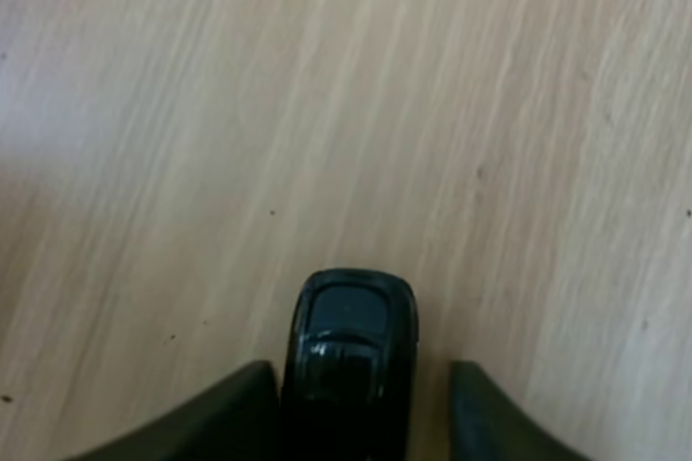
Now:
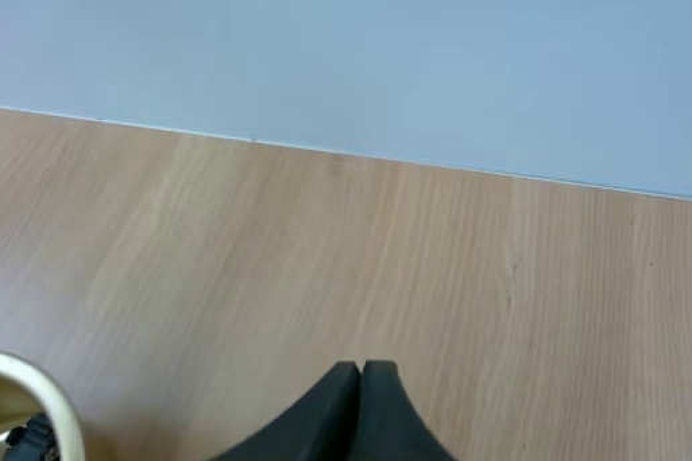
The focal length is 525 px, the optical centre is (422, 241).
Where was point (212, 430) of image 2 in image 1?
[21, 152]
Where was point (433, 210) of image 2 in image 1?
out of view
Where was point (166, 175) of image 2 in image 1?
out of view
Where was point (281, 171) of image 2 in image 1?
out of view
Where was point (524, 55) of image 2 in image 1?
out of view
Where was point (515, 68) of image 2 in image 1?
out of view
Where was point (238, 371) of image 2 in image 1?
[69, 33]
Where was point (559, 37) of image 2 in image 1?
out of view
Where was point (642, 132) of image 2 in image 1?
out of view
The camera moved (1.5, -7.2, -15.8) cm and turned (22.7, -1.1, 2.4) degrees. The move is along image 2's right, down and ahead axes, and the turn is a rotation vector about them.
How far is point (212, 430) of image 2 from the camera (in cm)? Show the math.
In image 1: (21, 152)
Lens distortion: small
Without the rotation = (21, 152) rotated by (-22.7, 1.1, -2.4) degrees = (31, 380)
Shift in x = 31 - 212 = -181 px
Pixels from centre = 31 - 422 = -391 px
Depth = (focal length * move right - pixels from centre * move ahead) / shift = (525 * 1.5 - (-391) * (-15.8)) / (-181) = (787.5 - 6177.8) / (-181) = -5390.3 / (-181) = 29.8 cm
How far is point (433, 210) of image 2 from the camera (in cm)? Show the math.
In image 1: out of view, so can't triangulate
Depth by eye ~ 36.3 cm
